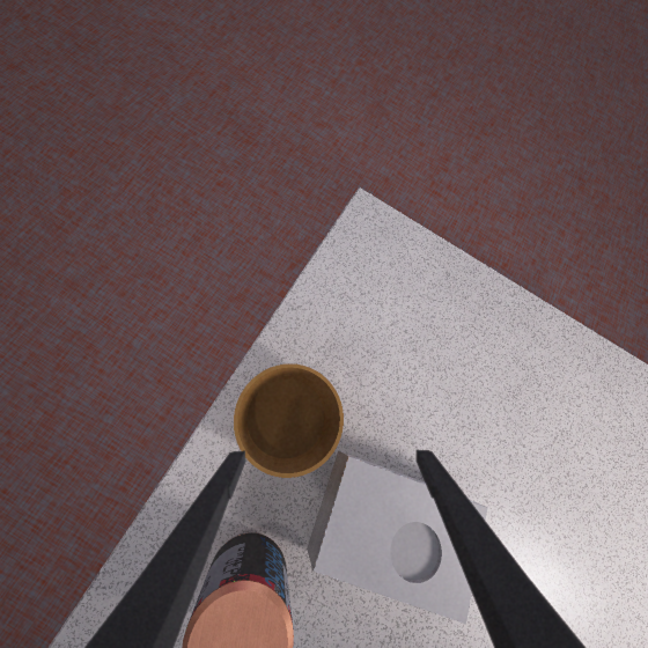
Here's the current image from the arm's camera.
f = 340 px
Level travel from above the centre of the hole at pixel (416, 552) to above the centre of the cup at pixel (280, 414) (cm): 16.8
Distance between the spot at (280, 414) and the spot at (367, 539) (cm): 14.3
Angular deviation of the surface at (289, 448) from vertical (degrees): 90
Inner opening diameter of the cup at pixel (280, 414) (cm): 9.1
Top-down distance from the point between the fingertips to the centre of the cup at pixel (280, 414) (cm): 1.7
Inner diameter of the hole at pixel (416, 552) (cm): 5.0
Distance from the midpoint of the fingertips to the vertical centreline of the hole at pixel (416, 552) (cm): 15.2
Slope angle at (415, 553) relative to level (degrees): 0
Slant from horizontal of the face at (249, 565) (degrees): 90
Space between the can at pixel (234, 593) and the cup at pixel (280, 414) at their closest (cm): 6.4
